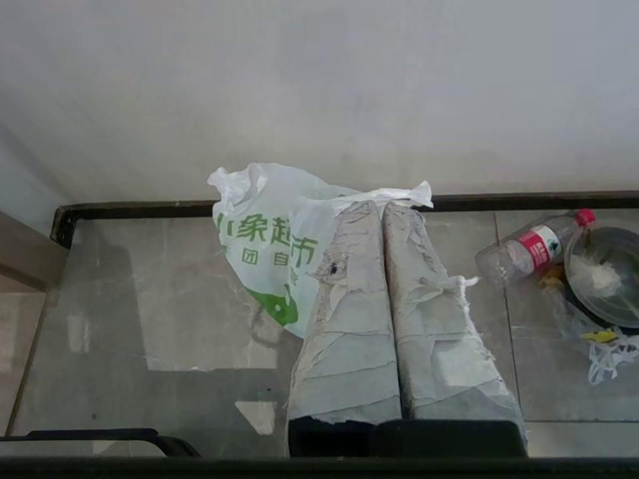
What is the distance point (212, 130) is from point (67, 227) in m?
0.423

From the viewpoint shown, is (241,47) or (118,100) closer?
(241,47)

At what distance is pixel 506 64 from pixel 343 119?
213 millimetres

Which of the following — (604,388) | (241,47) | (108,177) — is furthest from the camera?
(108,177)

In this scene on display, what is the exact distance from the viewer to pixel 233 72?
0.515 meters

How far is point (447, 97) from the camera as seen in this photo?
1.768 ft

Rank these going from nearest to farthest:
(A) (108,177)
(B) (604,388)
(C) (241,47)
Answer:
(C) (241,47), (B) (604,388), (A) (108,177)

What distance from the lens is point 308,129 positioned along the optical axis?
60.8cm

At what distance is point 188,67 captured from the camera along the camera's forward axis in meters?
0.509

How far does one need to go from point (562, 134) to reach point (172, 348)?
27.76 inches

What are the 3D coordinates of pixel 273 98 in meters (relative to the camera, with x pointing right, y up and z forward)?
(-0.059, 0.180, 0.551)

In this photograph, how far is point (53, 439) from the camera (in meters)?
0.473

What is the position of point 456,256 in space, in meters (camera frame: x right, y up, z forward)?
(0.246, -0.031, 0.759)

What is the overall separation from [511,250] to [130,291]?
68.3 cm

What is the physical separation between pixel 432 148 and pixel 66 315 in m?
0.696

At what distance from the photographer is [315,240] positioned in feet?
1.876

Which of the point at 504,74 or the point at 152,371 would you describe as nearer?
the point at 504,74

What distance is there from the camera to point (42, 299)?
809 millimetres

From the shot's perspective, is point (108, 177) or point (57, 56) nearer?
point (57, 56)

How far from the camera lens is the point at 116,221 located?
0.861m

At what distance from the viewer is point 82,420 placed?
0.716 m

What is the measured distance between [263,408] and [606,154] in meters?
0.668

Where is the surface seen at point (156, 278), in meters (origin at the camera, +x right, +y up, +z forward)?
(-0.298, -0.072, 0.802)
